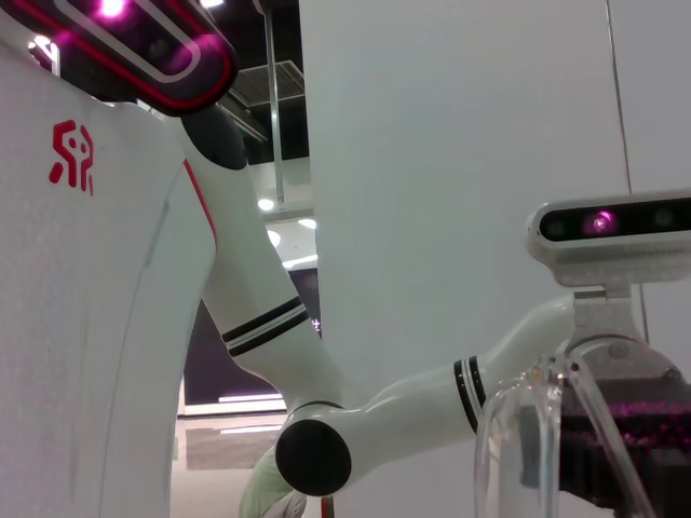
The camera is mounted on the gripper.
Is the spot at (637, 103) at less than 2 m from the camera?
yes
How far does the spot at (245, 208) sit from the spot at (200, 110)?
13.0 cm
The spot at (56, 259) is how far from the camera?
25.2 cm
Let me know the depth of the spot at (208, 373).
451.6 cm
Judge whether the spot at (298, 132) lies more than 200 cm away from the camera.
yes
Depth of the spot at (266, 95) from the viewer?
343.7 cm
